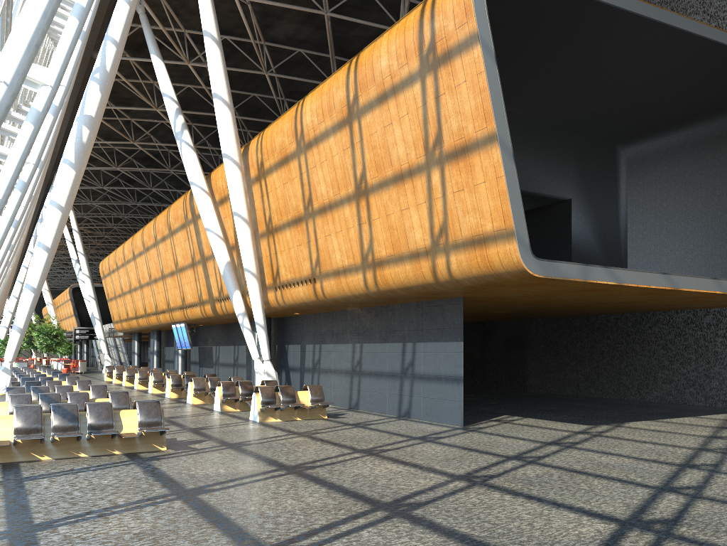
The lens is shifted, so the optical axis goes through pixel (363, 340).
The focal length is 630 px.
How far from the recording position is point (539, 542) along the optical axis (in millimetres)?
5775

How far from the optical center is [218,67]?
1772 centimetres

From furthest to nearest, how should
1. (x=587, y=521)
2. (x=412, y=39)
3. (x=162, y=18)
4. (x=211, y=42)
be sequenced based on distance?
1. (x=162, y=18)
2. (x=211, y=42)
3. (x=412, y=39)
4. (x=587, y=521)

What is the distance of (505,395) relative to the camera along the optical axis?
24903 mm

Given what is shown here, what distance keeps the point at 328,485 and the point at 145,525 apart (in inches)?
101

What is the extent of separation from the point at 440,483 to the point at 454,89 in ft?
22.2

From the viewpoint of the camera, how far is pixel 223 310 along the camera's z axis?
24.1 meters

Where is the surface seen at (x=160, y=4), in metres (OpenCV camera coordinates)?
(-8.97, -14.87, 27.70)

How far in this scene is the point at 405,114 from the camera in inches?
479

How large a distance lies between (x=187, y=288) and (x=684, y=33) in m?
20.7

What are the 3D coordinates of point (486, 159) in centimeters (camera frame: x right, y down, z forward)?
(210, -309, 1066)

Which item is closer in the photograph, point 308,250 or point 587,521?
point 587,521

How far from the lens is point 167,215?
2742cm

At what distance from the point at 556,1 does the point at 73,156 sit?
12221 mm

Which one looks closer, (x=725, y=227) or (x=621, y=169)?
(x=725, y=227)

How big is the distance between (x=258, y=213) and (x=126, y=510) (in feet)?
44.3

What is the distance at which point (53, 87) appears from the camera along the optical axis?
18.3 feet

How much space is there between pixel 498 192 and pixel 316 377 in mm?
11856

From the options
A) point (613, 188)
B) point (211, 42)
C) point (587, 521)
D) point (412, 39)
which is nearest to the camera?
point (587, 521)

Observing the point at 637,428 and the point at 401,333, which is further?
the point at 401,333

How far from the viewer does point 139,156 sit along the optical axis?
167 ft

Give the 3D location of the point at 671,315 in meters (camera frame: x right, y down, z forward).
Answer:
(10.57, -0.88, 21.44)

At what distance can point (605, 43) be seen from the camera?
44.3 ft
